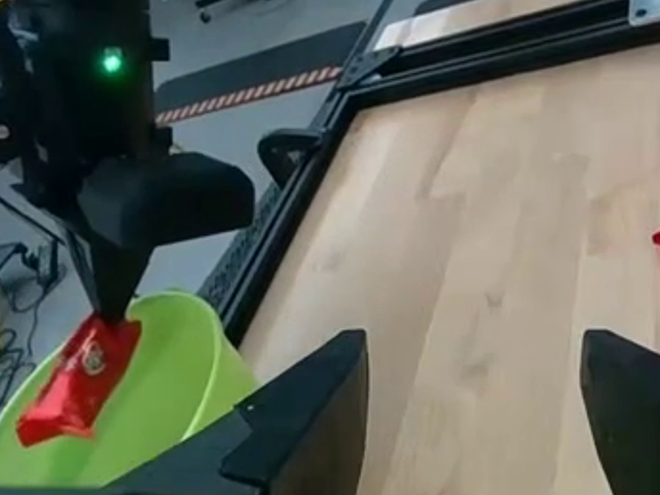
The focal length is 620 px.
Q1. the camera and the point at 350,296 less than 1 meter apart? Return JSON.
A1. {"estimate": true}

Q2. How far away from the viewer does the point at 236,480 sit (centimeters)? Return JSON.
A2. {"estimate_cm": 6.0}

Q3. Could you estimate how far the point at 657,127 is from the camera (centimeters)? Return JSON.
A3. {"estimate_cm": 42.1}

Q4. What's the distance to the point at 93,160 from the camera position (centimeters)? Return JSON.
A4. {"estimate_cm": 29.4}

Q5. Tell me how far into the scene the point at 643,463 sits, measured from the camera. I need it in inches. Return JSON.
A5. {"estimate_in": 3.2}

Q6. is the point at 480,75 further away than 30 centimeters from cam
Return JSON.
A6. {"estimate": true}

